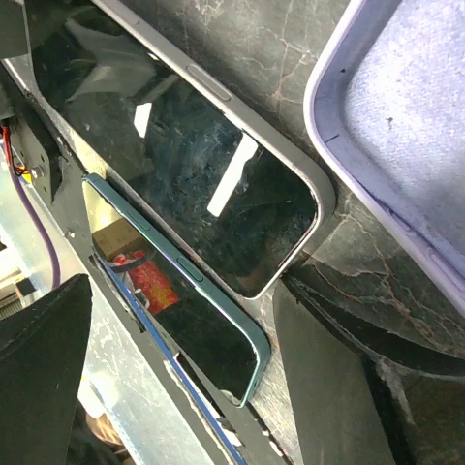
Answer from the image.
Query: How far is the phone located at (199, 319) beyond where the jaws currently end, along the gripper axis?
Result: 0.7in.
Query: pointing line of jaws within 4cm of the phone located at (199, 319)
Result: No.
